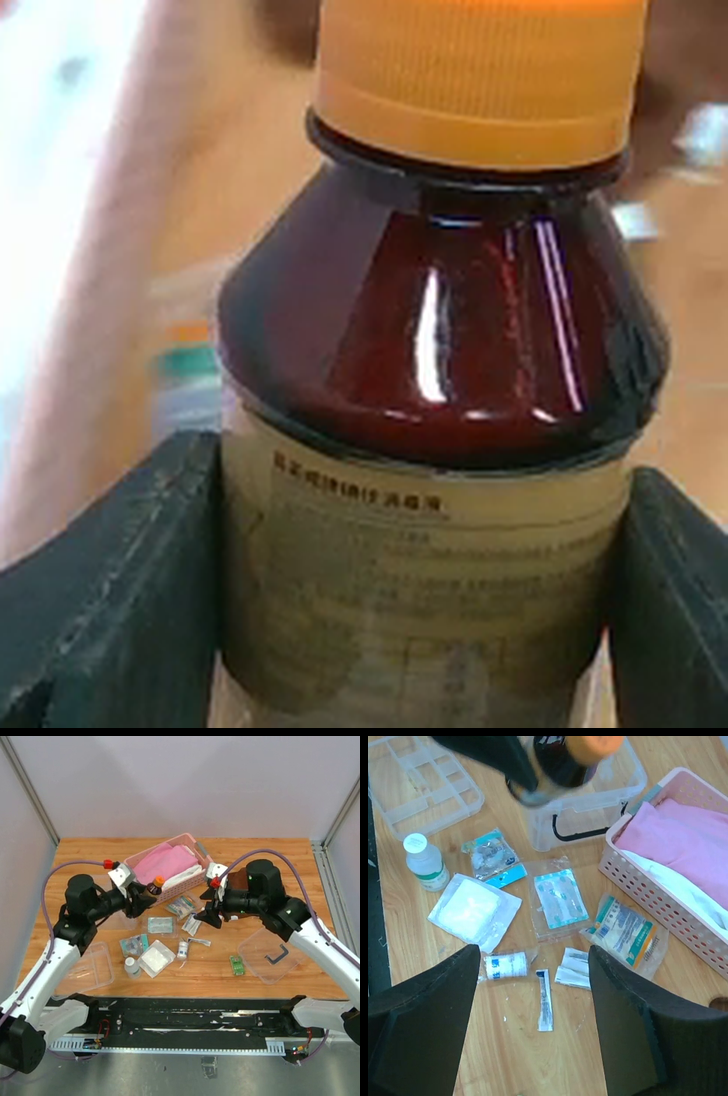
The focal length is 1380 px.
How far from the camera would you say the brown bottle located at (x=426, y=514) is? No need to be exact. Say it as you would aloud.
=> Five inches.
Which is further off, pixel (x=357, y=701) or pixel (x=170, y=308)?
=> Pixel (x=170, y=308).
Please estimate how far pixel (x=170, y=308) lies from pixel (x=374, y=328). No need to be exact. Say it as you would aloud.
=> Fourteen inches.
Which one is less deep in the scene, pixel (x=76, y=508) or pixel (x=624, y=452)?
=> Pixel (x=624, y=452).
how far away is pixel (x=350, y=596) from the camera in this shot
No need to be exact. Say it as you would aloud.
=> Five inches.
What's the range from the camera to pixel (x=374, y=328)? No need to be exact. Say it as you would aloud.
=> Five inches.
